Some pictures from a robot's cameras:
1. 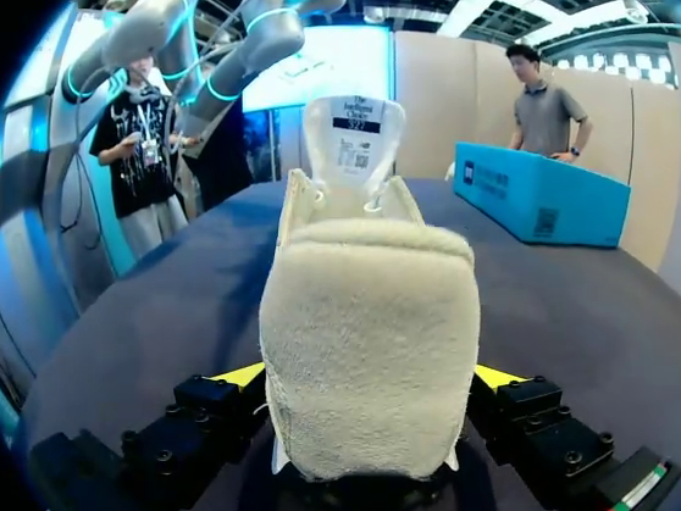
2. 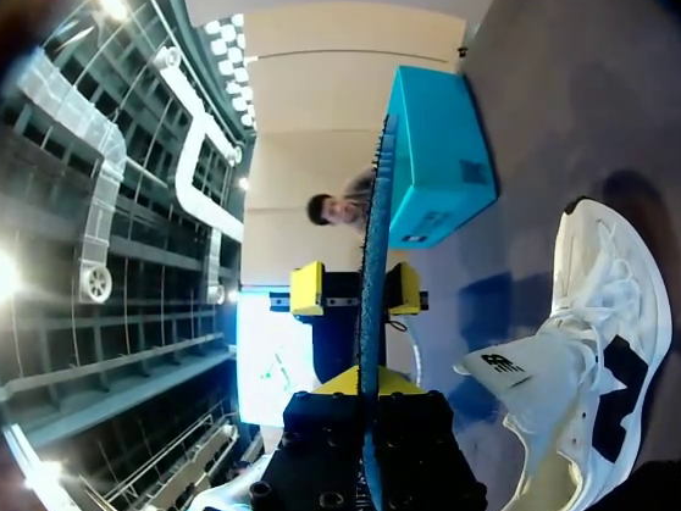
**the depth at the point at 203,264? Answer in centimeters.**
Close to 559.2 cm.

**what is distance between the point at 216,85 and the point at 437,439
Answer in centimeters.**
Looks like 633.8 cm.

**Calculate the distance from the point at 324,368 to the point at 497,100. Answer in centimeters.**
approx 44.9 cm

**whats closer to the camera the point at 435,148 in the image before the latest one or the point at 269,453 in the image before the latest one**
The point at 269,453 in the image before the latest one sits closer.

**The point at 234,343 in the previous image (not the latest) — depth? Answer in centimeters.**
It's about 18.4 cm away.

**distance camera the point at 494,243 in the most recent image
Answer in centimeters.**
Estimated at 35.5 cm.

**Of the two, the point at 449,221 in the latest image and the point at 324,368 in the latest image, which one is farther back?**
The point at 449,221 in the latest image, it's more distant.

